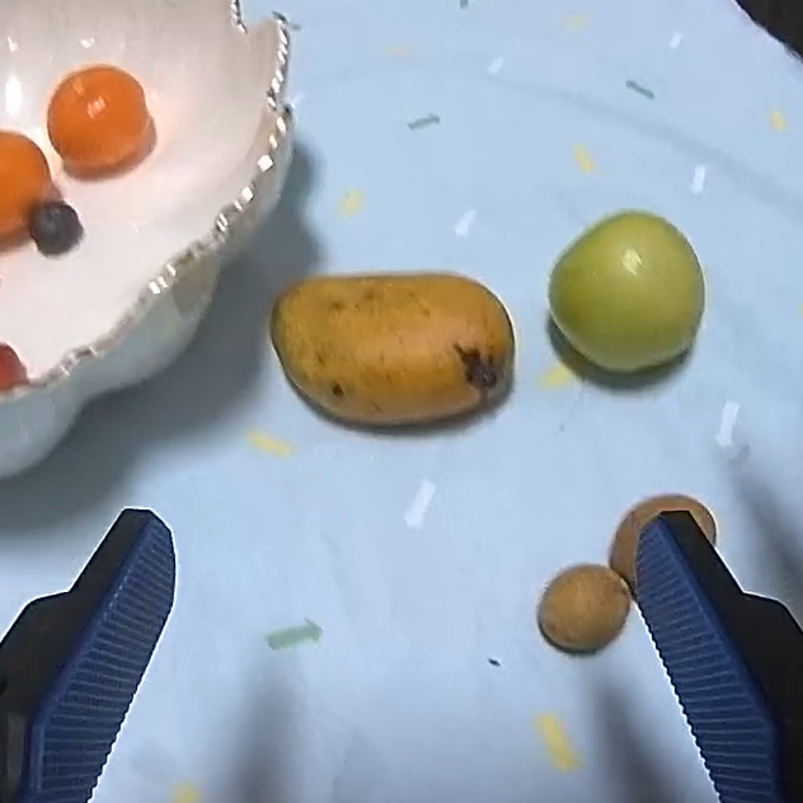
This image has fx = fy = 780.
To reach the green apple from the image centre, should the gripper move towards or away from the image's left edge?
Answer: away from
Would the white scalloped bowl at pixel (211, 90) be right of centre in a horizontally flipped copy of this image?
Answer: yes
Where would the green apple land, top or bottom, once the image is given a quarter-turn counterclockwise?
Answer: top
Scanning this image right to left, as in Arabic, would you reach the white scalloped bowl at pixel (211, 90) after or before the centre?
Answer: after
